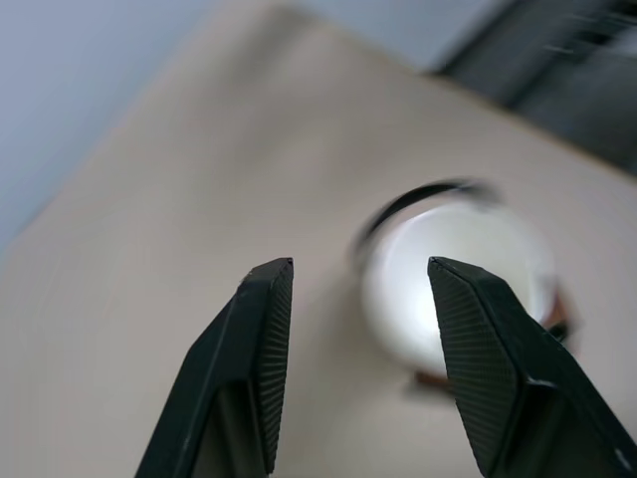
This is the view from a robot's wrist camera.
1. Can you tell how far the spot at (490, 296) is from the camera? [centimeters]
Measured from the camera, the spot at (490, 296) is 7.3cm away.
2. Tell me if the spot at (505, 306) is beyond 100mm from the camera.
No
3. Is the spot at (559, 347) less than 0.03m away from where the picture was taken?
No
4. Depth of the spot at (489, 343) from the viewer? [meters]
Along the camera's viewing axis, the spot at (489, 343) is 0.068m out.
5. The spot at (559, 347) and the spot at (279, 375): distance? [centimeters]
Measured in 3D, the distance from the spot at (559, 347) to the spot at (279, 375) is 4.9cm.
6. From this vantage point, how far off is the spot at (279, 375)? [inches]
Relative to the camera, the spot at (279, 375) sits at a depth of 3.0in.
